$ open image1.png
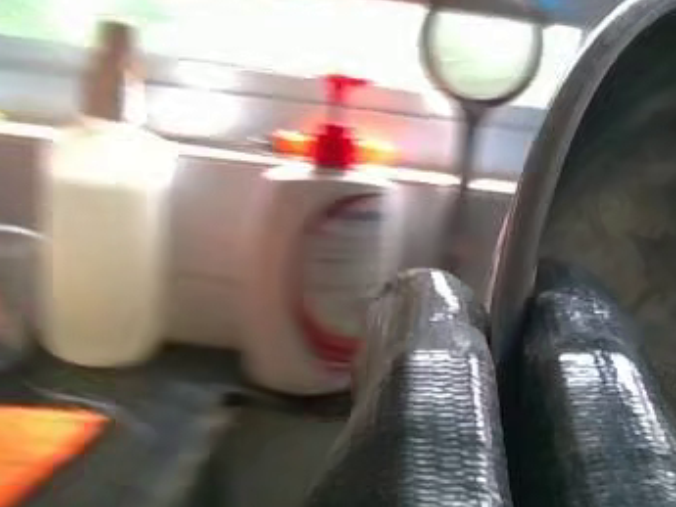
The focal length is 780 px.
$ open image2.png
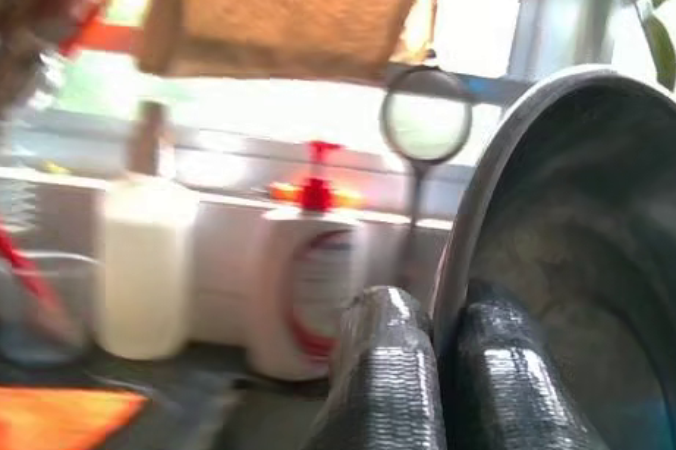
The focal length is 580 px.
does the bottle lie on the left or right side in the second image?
Left

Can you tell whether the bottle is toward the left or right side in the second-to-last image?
Left

